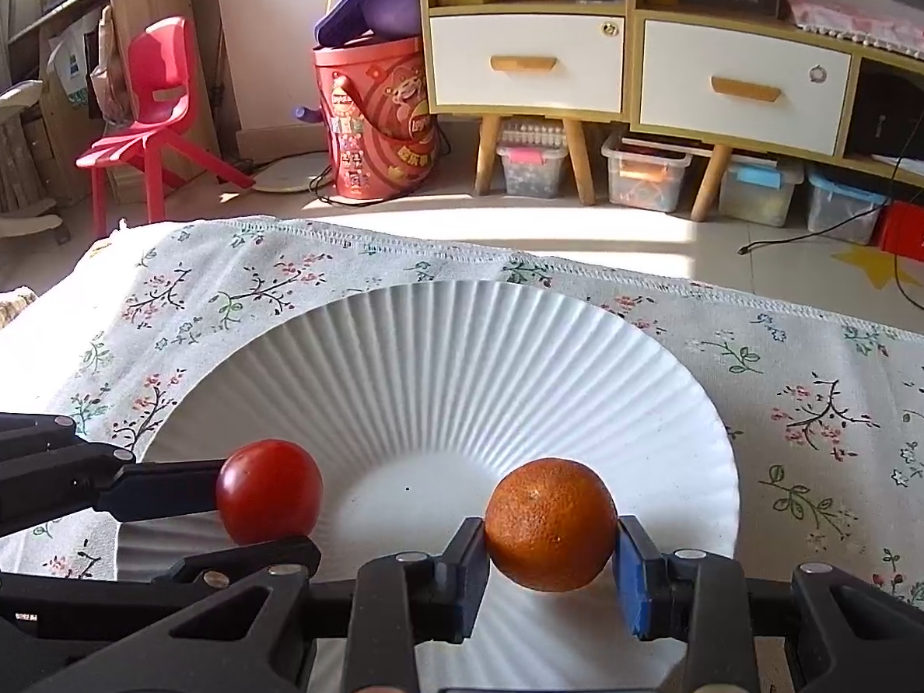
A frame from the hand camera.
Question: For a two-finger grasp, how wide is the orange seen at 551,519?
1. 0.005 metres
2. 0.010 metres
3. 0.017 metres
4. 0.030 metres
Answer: 4

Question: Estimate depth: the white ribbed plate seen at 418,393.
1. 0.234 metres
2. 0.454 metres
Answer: 1

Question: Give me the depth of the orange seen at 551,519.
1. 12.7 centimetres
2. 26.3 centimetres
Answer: 1

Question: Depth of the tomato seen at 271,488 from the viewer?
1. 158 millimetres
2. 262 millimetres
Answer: 1

